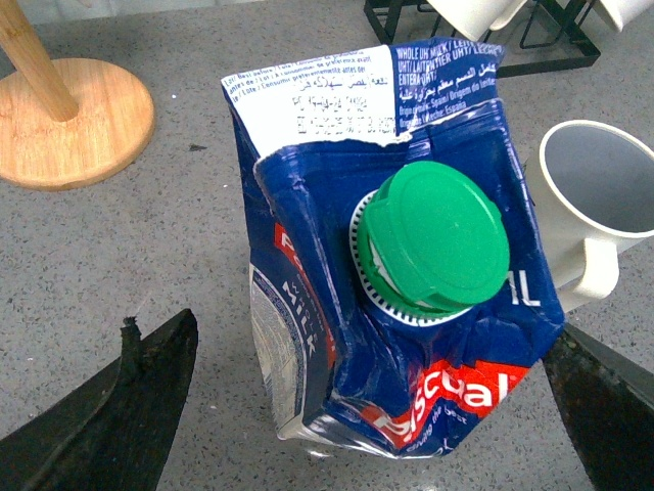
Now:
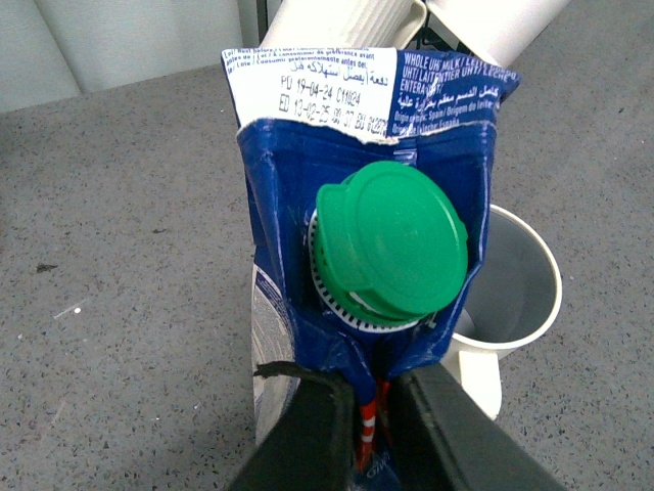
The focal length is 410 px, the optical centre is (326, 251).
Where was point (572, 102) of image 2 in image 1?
out of view
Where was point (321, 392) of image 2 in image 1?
on the gripper
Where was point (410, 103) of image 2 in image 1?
moved
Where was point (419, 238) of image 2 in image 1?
moved
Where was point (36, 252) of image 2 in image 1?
[187, 134]
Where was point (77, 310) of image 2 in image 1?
[224, 185]
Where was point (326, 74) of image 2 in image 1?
moved
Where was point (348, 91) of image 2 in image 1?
moved
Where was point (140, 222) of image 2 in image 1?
hidden
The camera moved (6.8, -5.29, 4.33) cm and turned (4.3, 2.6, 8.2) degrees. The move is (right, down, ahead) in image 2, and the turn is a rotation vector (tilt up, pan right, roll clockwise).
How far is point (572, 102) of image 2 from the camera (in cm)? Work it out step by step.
Same point in image 1: out of view, so can't triangulate
Depth by eye ≈ 44.1 cm
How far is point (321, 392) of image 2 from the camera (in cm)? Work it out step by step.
Same point in image 1: it moves with the camera, so can't triangulate
Depth by eye ≈ 7.2 cm
